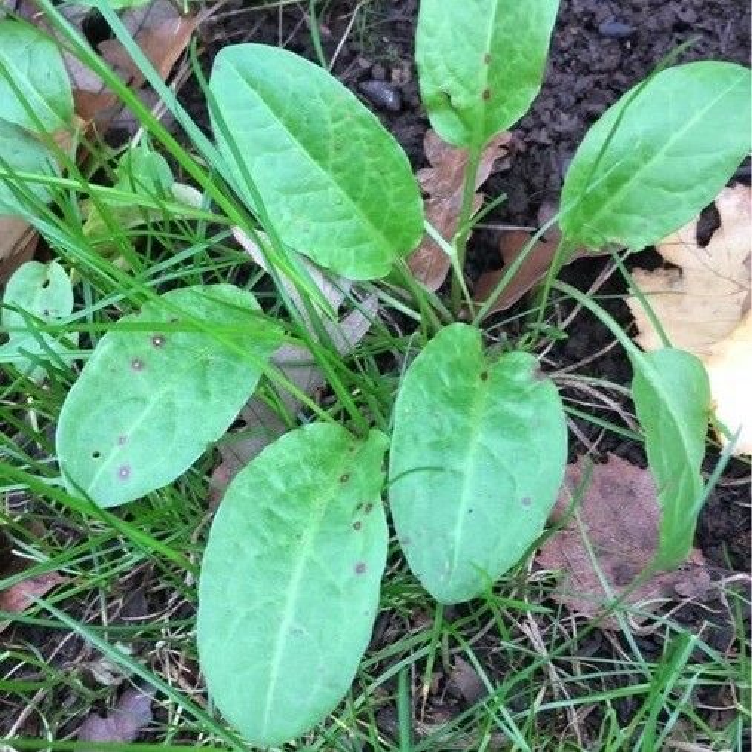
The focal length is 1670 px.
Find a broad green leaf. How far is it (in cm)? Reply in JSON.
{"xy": [294, 580], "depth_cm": 43.1}
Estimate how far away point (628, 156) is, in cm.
46.0
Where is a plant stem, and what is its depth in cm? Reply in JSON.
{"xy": [464, 221], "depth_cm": 47.6}
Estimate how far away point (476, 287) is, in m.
0.50
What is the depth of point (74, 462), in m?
0.45
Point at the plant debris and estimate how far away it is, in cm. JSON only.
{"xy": [613, 543], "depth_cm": 47.2}
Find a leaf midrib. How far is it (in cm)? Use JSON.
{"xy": [318, 165], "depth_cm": 46.6}
